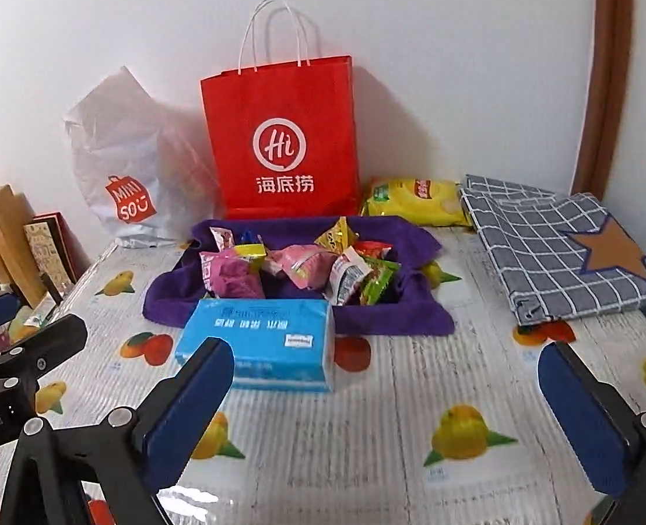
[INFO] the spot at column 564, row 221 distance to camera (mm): 501
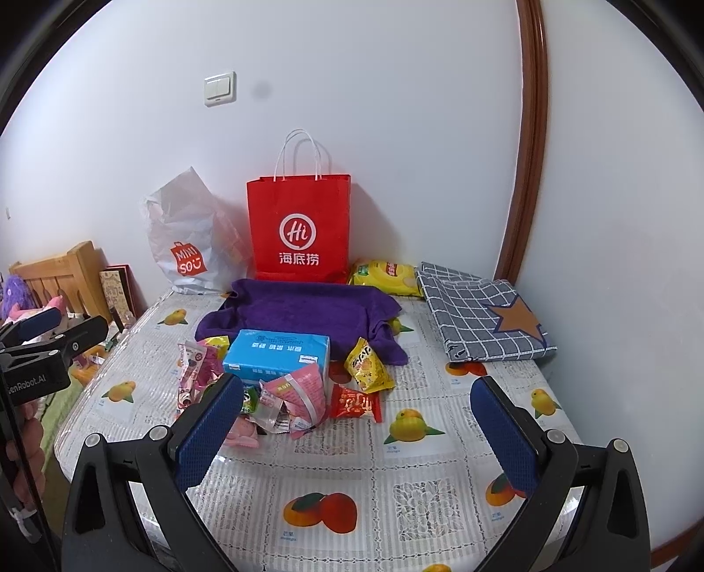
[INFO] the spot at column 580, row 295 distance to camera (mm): 418
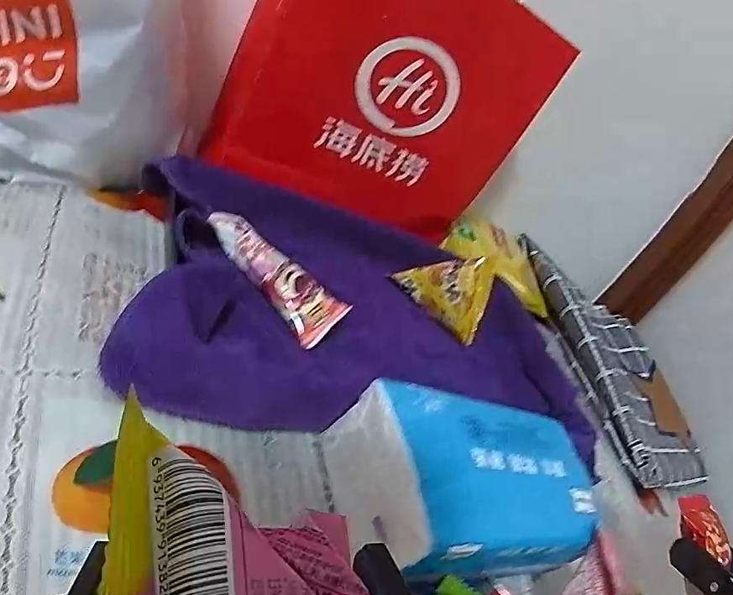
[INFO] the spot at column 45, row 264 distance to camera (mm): 253
